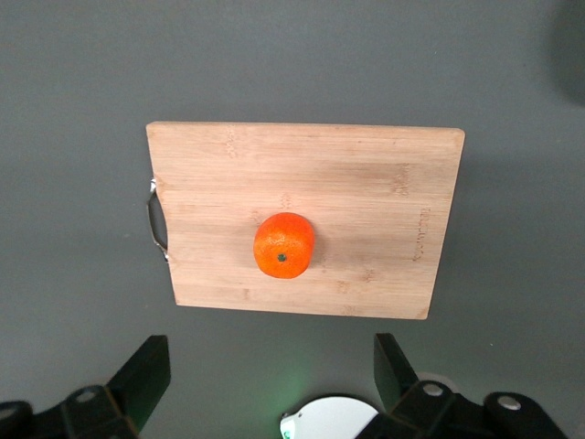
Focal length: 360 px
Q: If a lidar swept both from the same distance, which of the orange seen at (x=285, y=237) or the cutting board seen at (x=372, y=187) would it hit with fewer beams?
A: the orange
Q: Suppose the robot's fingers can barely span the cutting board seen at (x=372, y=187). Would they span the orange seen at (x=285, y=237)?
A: yes
